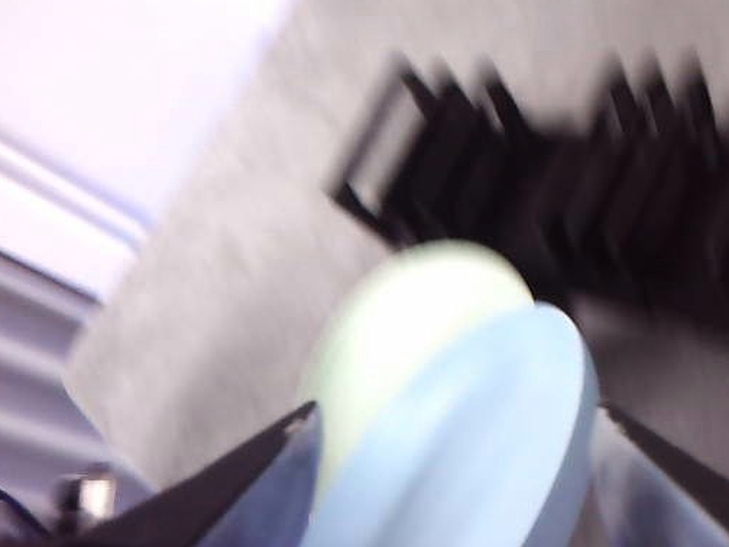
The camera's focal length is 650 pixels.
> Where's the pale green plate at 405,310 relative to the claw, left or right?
Left
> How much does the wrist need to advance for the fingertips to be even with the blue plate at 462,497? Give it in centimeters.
About 14.2 cm
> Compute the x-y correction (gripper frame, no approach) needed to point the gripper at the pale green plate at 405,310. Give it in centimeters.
Left: 3.6 cm, down: 10.5 cm
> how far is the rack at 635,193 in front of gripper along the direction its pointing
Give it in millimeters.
About 206 mm
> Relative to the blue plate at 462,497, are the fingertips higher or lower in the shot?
Higher
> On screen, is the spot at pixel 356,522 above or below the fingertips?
Below
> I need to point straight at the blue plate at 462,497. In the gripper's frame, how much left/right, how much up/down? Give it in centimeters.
Right: 0.2 cm, down: 13.4 cm
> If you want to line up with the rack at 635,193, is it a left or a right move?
Right
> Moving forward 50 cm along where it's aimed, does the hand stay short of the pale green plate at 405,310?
No
